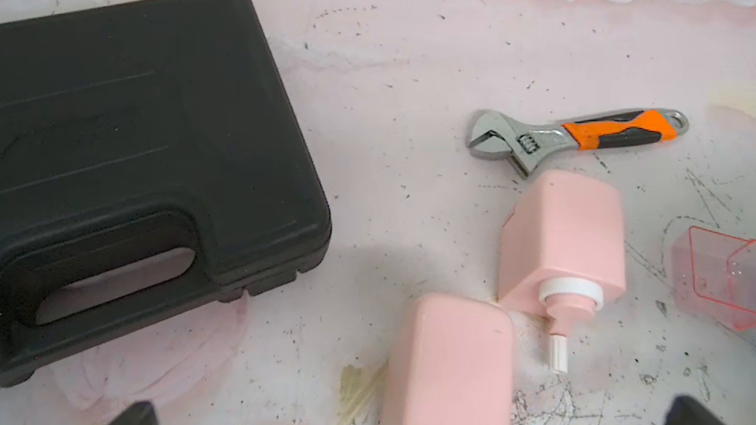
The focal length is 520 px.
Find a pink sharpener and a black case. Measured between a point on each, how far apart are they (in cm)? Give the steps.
Pink sharpener: pixel (449, 382), depth: about 24.2 cm
Black case: pixel (43, 200), depth: about 26.0 cm
Offset in the image plane: about 21.6 cm
Depth offset = 26.0 - 24.2 = 1.8 cm
Total distance = sqrt(offset in the image plane^2 + depth offset^2) = sqrt(21.6^2 + 1.8^2) = 21.7 cm
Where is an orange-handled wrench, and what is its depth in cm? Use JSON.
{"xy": [580, 134], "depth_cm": 41.7}
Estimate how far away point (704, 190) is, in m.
0.429
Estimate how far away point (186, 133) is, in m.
0.293
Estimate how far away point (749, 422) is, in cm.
33.9
